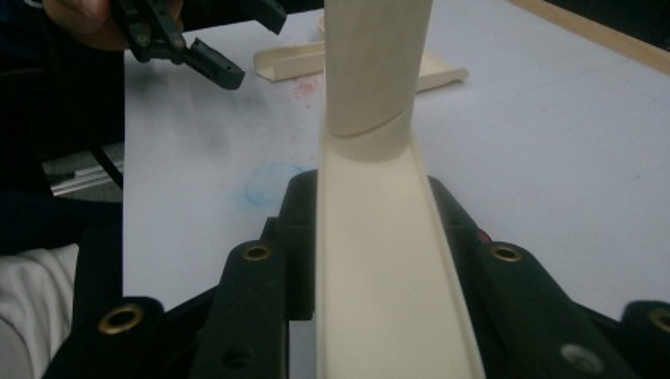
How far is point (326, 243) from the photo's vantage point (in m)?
0.079

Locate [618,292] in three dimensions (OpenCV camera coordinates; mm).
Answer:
(154, 56, 184)

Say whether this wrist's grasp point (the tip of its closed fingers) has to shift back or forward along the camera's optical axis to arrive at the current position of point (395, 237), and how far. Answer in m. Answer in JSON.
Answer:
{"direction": "back", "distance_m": 0.033}

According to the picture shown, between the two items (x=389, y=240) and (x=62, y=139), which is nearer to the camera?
(x=389, y=240)

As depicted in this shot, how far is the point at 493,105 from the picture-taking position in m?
0.306

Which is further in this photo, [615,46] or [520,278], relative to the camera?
[615,46]

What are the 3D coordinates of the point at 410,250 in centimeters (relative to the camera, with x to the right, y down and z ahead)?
(1.7, 1.4, 7.7)

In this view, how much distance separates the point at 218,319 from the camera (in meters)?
0.055

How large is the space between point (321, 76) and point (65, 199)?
279 mm

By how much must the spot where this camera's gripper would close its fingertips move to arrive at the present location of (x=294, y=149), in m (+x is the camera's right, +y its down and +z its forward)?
(-0.040, -0.038, 0.158)

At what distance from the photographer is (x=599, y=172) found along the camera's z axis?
0.807ft

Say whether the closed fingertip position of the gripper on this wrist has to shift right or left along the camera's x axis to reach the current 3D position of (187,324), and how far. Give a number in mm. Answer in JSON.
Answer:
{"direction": "left", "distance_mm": 37}

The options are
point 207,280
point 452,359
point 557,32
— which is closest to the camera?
point 452,359

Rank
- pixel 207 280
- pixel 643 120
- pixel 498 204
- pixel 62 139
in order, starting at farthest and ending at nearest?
pixel 62 139
pixel 643 120
pixel 498 204
pixel 207 280

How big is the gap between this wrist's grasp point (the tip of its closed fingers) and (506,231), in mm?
142

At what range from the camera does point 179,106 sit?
1.040 feet

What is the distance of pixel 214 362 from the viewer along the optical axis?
4.8 cm

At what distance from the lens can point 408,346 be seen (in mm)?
63

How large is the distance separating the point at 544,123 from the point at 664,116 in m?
0.104

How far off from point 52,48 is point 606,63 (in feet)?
1.721

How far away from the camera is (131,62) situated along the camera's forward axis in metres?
0.378

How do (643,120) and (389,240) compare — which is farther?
(643,120)

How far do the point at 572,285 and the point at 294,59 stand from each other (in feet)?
0.931

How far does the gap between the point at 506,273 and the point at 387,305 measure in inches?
0.92

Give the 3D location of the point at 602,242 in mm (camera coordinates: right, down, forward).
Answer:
(163, 32, 207)

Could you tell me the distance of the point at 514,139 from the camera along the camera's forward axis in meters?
0.273

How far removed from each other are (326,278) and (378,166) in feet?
0.116
